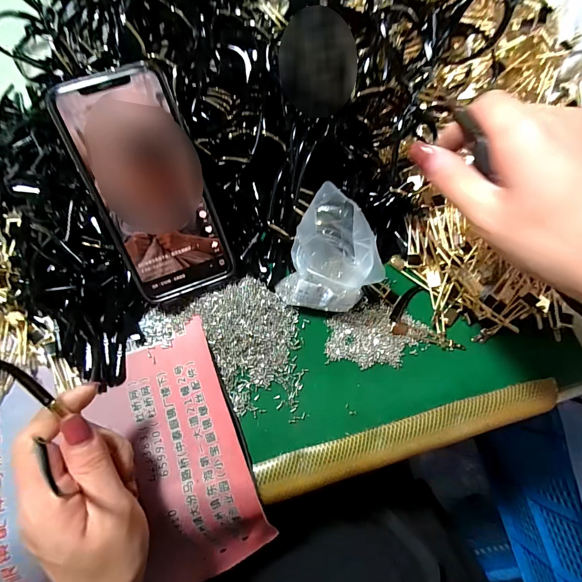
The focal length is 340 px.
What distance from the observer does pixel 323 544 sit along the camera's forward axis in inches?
13.45

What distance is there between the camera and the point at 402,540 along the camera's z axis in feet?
1.12

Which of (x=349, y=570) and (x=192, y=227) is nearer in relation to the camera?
(x=192, y=227)

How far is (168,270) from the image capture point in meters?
0.27

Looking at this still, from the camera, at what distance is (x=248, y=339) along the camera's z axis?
279mm

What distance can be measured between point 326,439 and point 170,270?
18.4 cm

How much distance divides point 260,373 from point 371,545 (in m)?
0.23

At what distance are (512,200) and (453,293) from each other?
13.4 centimetres

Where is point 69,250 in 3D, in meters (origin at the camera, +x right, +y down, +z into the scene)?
(-0.177, -0.032, 0.271)

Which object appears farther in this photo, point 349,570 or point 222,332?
point 349,570

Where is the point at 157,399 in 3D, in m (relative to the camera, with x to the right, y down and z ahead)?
(-0.108, 0.087, 0.273)

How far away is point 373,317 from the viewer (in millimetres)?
295

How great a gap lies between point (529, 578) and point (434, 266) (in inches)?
27.72

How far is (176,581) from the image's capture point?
279 millimetres

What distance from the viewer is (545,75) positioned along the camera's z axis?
11.80 inches

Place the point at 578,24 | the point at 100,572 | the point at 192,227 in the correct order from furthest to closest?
1. the point at 578,24
2. the point at 192,227
3. the point at 100,572

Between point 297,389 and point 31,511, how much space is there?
0.18m

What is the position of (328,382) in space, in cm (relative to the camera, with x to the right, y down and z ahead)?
(3.2, 7.6, 28.2)

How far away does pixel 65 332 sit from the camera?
27.2cm

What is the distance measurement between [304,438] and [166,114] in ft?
0.86

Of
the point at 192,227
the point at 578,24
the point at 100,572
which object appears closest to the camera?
the point at 100,572

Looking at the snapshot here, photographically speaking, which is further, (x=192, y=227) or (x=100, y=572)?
(x=192, y=227)

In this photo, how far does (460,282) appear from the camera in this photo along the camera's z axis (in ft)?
0.96
